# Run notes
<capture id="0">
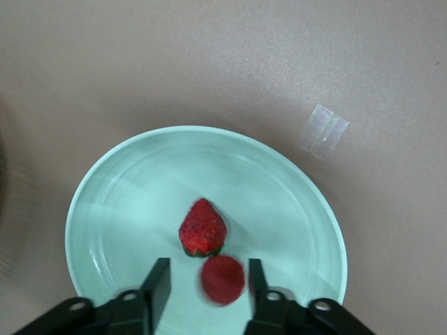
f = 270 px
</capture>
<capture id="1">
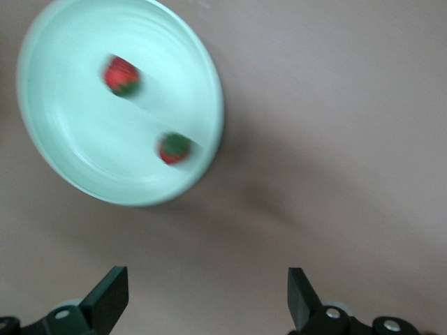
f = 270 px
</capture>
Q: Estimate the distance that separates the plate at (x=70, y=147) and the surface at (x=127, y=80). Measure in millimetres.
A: 103 millimeters.
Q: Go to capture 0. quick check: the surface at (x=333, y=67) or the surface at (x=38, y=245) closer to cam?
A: The surface at (x=333, y=67).
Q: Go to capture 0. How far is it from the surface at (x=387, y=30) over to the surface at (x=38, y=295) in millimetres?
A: 350 millimeters.
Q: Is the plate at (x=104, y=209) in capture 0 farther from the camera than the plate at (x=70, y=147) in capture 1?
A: No.
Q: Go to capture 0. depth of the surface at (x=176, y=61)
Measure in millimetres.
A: 184 millimeters.
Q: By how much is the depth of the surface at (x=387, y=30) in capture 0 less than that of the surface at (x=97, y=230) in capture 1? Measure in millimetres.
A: 168 millimeters.
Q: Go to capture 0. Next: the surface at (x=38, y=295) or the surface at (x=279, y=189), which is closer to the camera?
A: The surface at (x=279, y=189).
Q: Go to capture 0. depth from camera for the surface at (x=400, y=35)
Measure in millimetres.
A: 160 millimeters.
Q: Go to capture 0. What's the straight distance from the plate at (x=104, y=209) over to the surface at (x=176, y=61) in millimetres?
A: 119 millimeters.
